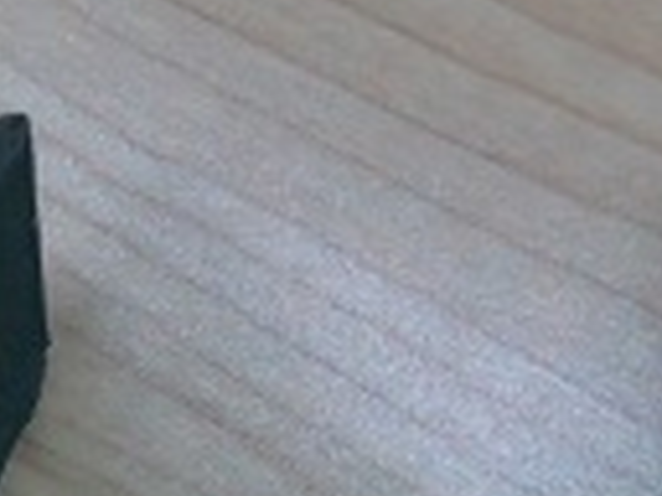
What's the distance between the spot at pixel (245, 142) and the spot at pixel (395, 467)? Use centimetres. Number only. 3.6
How far back from the lens is the spot at pixel (245, 54)? Use centimetres. Number only. 12.1
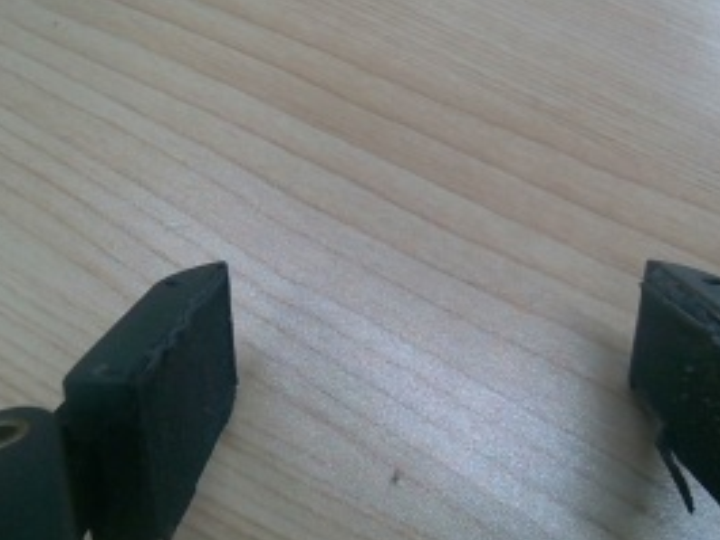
What's the distance between the spot at pixel (191, 446) and the spot at pixel (256, 161)? Use centimetres. Number only. 7.2
How far back from the lens is the spot at pixel (283, 321)? Use centimetres. Number only. 11.3
